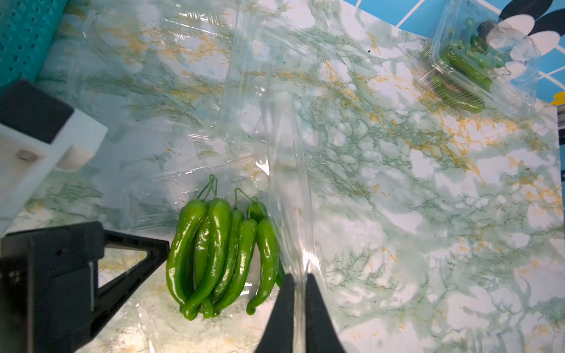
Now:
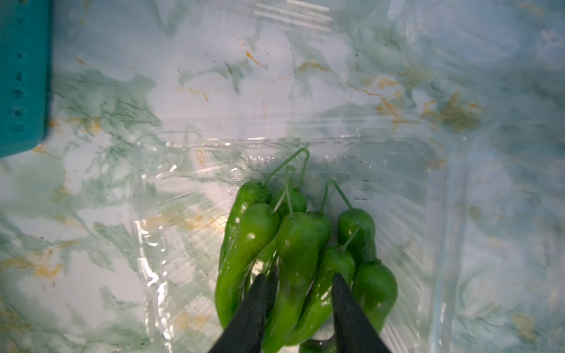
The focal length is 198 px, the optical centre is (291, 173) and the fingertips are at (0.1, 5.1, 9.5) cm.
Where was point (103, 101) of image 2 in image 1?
[50, 186]
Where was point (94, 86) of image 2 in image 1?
[43, 177]
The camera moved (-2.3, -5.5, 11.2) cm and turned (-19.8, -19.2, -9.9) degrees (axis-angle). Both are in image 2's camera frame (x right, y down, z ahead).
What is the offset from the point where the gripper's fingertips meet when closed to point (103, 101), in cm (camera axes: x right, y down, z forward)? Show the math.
Same point in image 1: (50, 186)
Lens distortion: small
Corrected for the turn = (50, 186) rotated by (19.8, 19.2, 9.9) degrees = (167, 93)
Disparity in x = 167 − 103 = 64 px
Pixels from centre = 167 − 291 = -124 px
Depth = (focal length × move right − pixels from centre × move ahead) ÷ disparity = (198 × (-2.3) − (-124) × 11.2) ÷ 64 = (-455.4 − (-1388.8)) ÷ 64 = 933.4 ÷ 64 = 14.6 cm
Right of the camera ≈ -14.0 cm
Down from the camera ≈ -5.0 cm
Offset = (right, down, depth) − fingertips = (-14.0, -5.0, 14.6) − (0.1, 5.1, 9.5) = (-14.1, -10.1, 5.1) cm
Between the fingers? no
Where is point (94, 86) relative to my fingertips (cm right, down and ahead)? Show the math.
Same point in image 1: (43, 177)
Lens distortion: small
Corrected for the turn = (43, 177) rotated by (19.8, 19.2, 9.9) degrees = (162, 85)
Disparity in x = 162 − 94 = 68 px
Pixels from centre = 162 − 291 = -129 px
Depth = (focal length × move right − pixels from centre × move ahead) ÷ disparity = (198 × (-2.3) − (-129) × 11.2) ÷ 68 = (-455.4 − (-1444.8)) ÷ 68 = 989.4 ÷ 68 = 14.5 cm
Right of the camera ≈ -14.5 cm
Down from the camera ≈ -6.0 cm
Offset = (right, down, depth) − fingertips = (-14.5, -6.0, 14.5) − (0.1, 5.1, 9.5) = (-14.6, -11.1, 5.0) cm
Between the fingers? no
